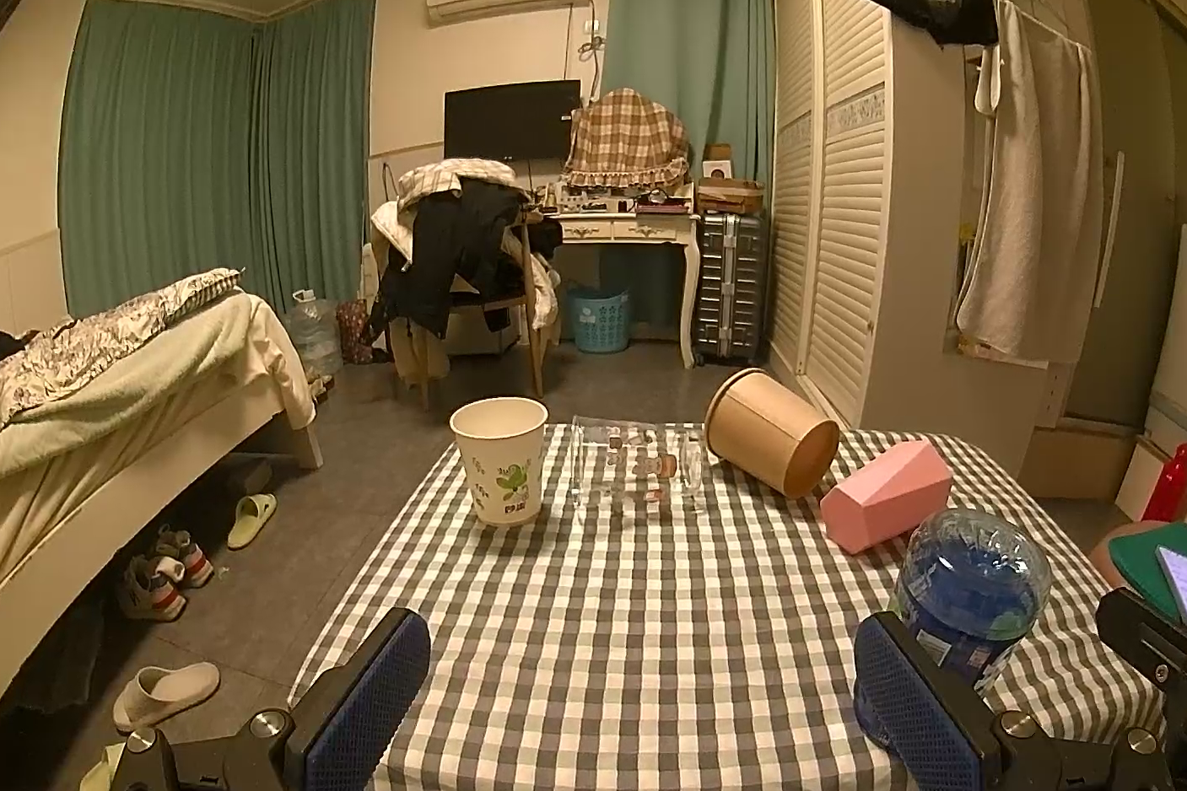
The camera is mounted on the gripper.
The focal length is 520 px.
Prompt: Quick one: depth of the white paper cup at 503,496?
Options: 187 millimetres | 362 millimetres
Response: 362 millimetres

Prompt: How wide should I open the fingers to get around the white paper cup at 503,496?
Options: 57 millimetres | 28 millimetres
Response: 57 millimetres

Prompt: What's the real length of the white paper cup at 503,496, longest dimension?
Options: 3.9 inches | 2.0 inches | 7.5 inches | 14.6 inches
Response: 3.9 inches

